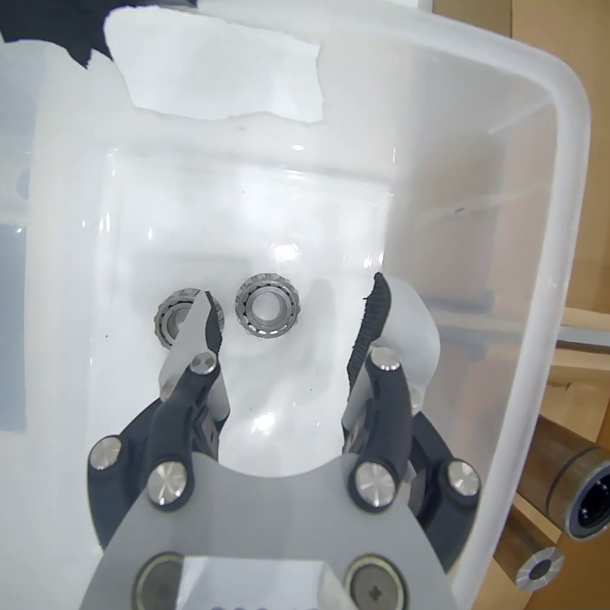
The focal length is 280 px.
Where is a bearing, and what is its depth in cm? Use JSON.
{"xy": [267, 312], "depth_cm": 16.1}
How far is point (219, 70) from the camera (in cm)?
9.2
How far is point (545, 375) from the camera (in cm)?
8.0
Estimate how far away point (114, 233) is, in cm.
16.0
